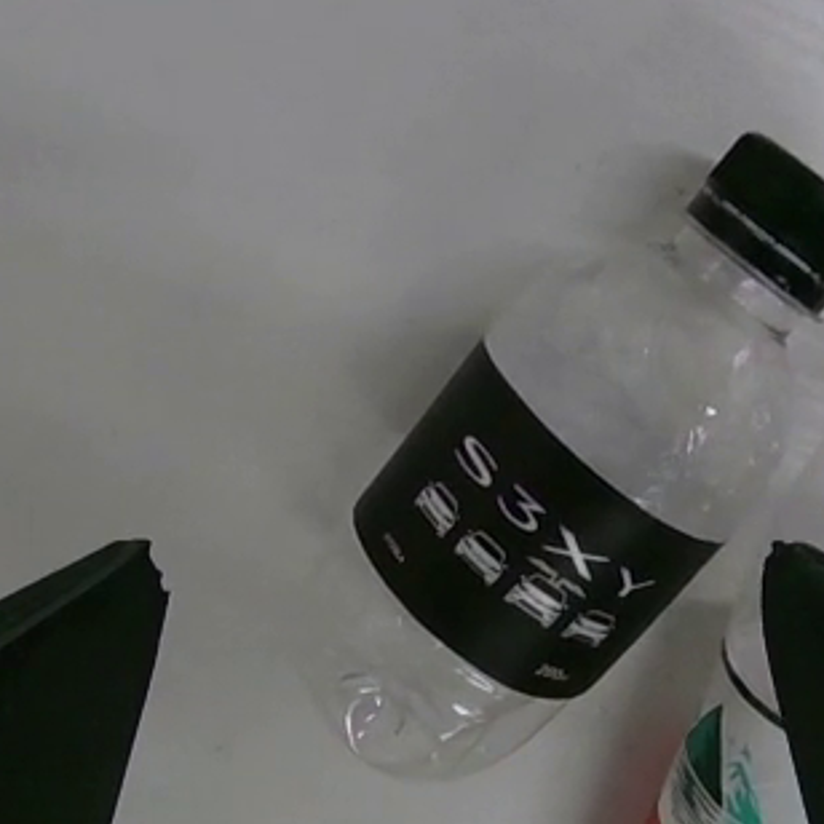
From where the picture was taken, the bottle at (600, 445) is about 176 millimetres away.
The overall length of the bottle at (600, 445) works out to 134 millimetres.
A gripper closing on the bottle at (600, 445) needs an opening of about 56 millimetres.
